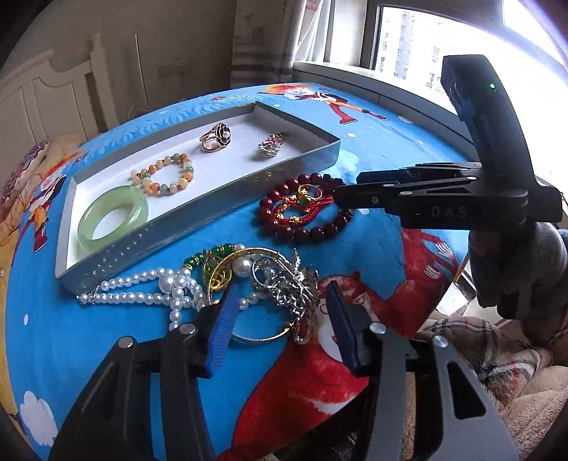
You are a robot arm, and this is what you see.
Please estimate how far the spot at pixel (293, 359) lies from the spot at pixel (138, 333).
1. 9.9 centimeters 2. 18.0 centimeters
1.

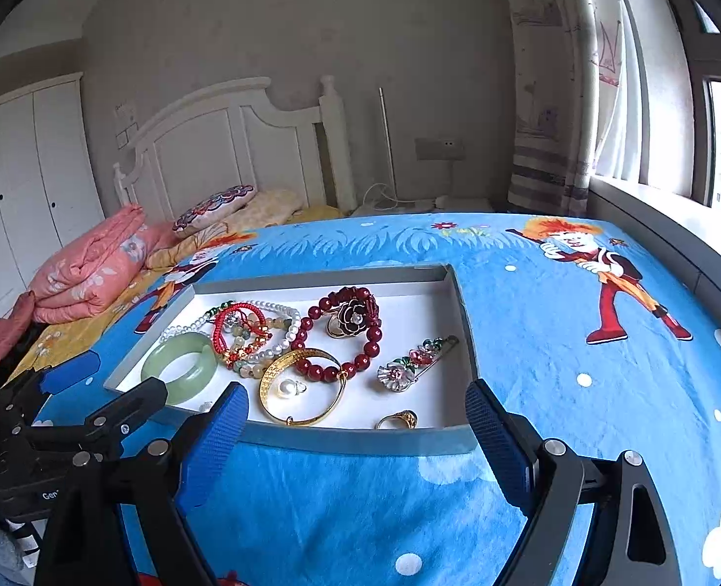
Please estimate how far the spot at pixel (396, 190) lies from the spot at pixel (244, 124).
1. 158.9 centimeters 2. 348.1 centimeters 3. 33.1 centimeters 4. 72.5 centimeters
4.

